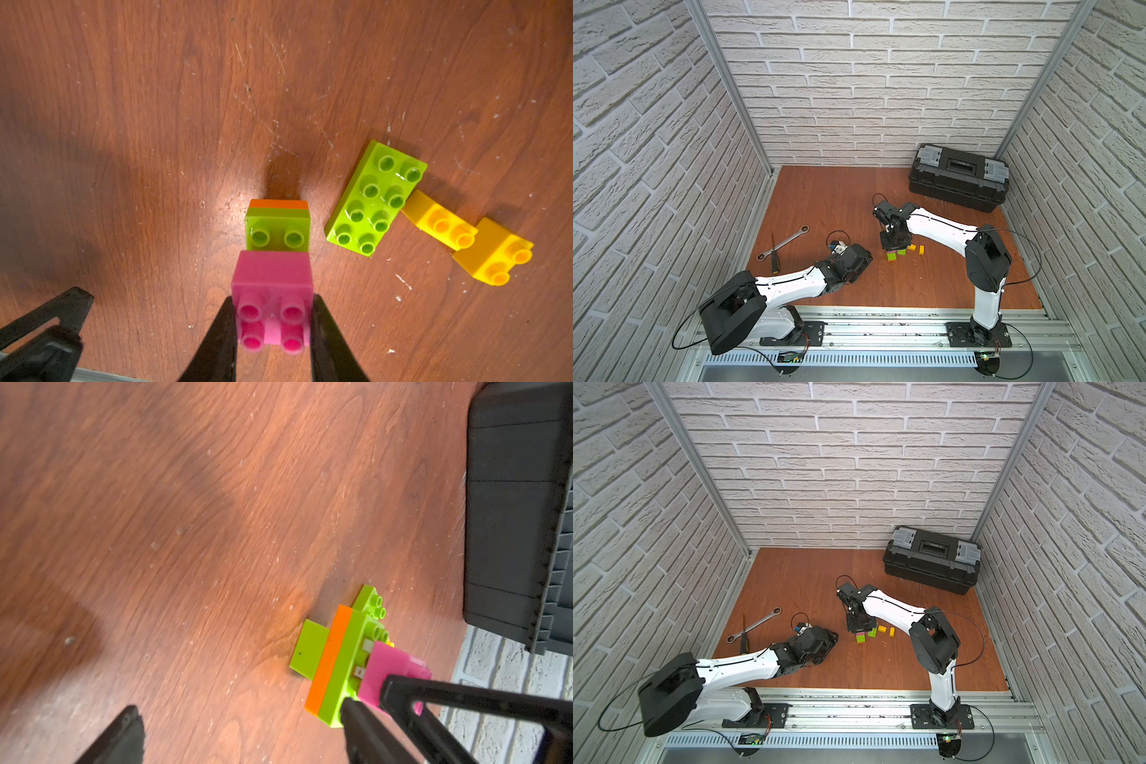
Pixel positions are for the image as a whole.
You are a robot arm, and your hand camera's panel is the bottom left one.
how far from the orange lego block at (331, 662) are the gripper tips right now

Looks like 9.8 cm.

